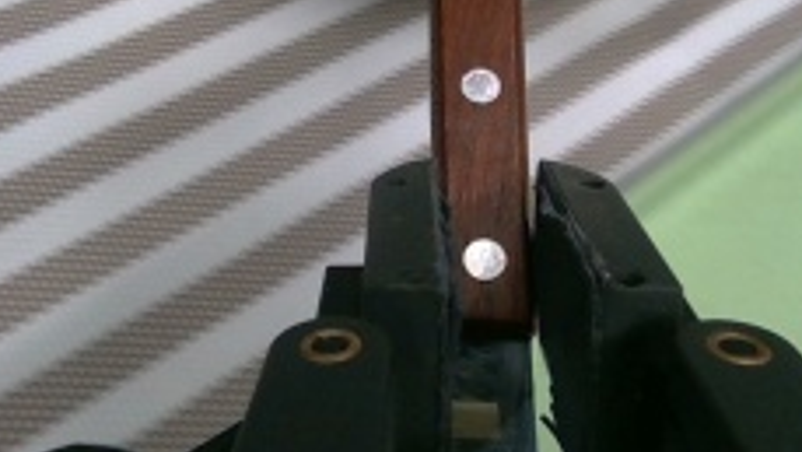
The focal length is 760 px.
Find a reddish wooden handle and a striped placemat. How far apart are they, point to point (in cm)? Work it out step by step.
Reddish wooden handle: pixel (478, 117), depth ≈ 9.7 cm
Striped placemat: pixel (50, 61), depth ≈ 19.1 cm
Difference across the image ≈ 10.3 cm
Depth difference = 19.1 - 9.7 = 9.4 cm
Straight-line distance = sqrt(difference across the image^2 + depth difference^2) = sqrt(10.3^2 + 9.4^2) = 13.9 cm
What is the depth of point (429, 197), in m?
0.093
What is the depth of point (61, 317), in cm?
16.5
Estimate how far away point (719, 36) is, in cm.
23.8
